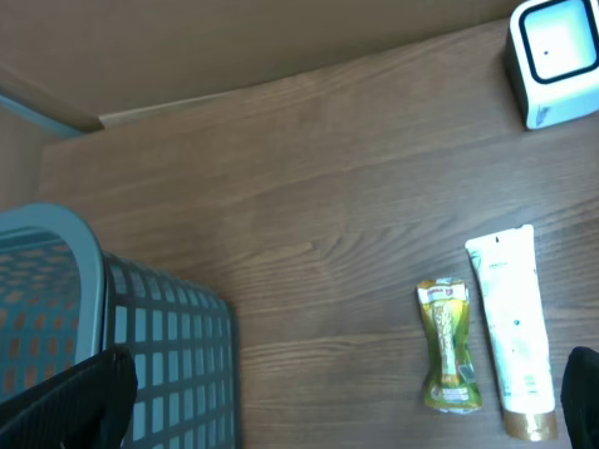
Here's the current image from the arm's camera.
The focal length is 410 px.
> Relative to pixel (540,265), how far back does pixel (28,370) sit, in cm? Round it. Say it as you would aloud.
Eight centimetres.
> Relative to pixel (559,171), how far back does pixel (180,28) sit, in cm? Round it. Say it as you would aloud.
Ten centimetres.
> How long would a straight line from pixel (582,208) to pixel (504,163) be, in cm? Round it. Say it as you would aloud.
Ten centimetres.
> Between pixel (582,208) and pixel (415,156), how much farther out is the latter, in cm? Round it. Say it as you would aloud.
Eight centimetres.
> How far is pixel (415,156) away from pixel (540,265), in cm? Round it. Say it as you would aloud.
Twenty centimetres.
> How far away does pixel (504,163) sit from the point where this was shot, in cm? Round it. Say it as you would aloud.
Forty-seven centimetres.
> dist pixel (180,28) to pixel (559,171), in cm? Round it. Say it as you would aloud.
Fifty-one centimetres.
